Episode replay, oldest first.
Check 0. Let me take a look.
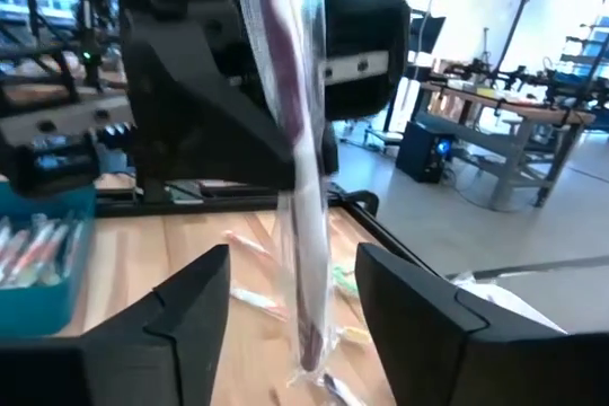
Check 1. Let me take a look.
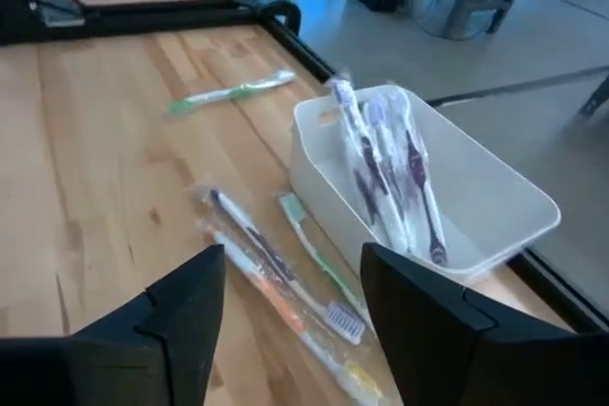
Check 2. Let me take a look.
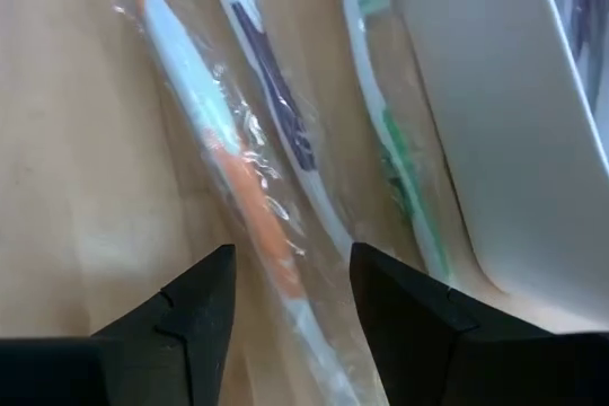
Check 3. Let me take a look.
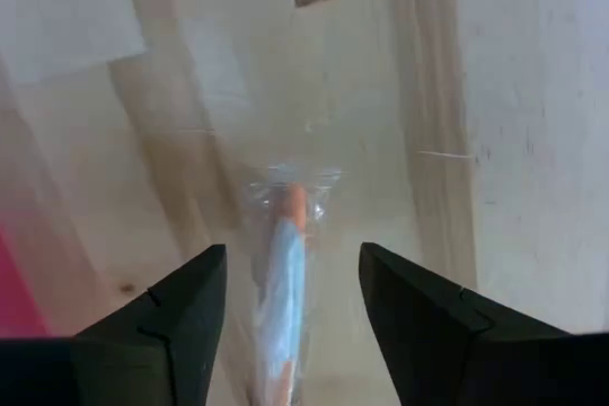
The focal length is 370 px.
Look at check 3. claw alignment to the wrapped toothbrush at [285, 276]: 0.4 cm left, 1.2 cm down
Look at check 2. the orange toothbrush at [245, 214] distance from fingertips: 2.6 cm
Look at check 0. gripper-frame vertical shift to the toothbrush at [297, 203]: 2.1 cm up
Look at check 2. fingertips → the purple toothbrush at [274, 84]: 6.3 cm
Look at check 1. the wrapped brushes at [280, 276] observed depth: 29.6 cm
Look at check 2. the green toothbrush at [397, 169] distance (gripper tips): 5.0 cm
